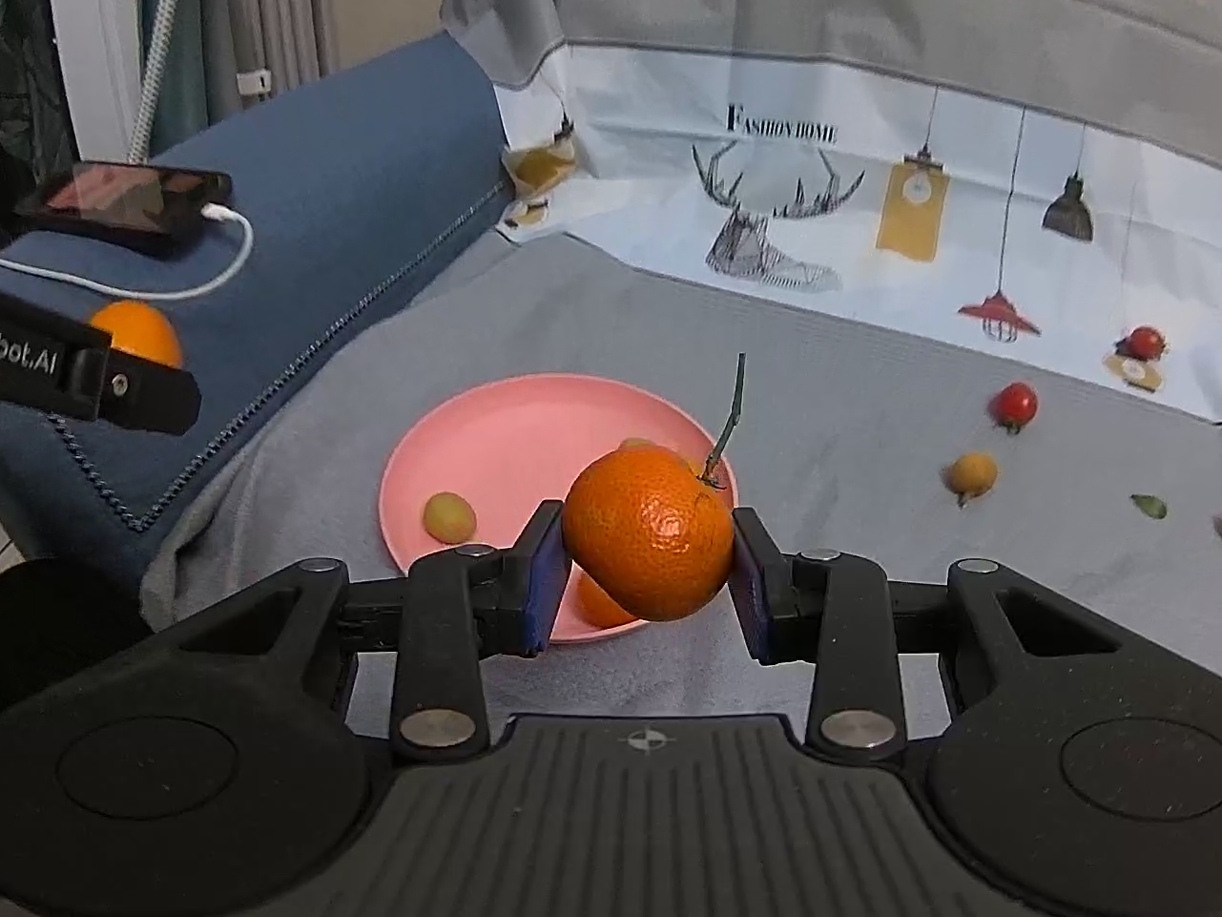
### Trimming the picture from its left side, which would disappear sooner: the red fruit near [1014, 409] or the orange near [643, 526]?
the orange

### In image terms, which way, right or left, should the gripper shift to go from the orange near [643, 526] over to the small yellow fruit near [446, 513]?
left

### Nudging the red fruit near [1014, 409] so it sits further from the image's vertical centre line means moving it which way, left or right?
right

### Would an on-camera flash light the small yellow fruit near [446, 513] more strongly than the orange near [643, 526]?
no

